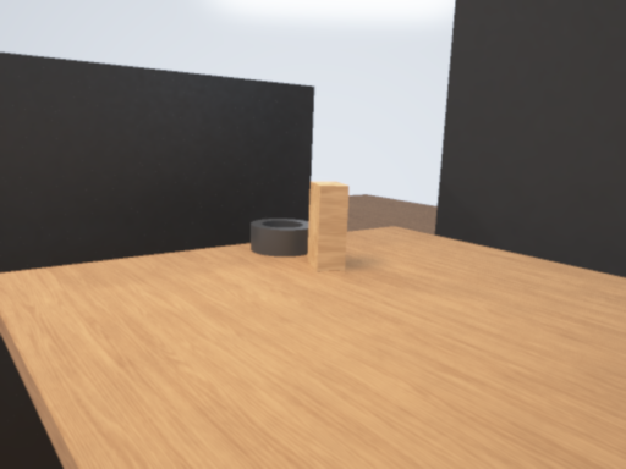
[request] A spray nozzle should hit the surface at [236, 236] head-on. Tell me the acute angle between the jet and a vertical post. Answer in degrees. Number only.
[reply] 90
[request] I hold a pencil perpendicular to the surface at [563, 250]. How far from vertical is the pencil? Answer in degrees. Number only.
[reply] 90
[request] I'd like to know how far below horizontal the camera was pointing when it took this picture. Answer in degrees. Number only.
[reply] 11
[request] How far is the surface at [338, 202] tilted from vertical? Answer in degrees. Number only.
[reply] 0
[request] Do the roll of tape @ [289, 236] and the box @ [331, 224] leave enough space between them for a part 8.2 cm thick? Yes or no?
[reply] No
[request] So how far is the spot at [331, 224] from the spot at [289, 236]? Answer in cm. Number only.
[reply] 11.4
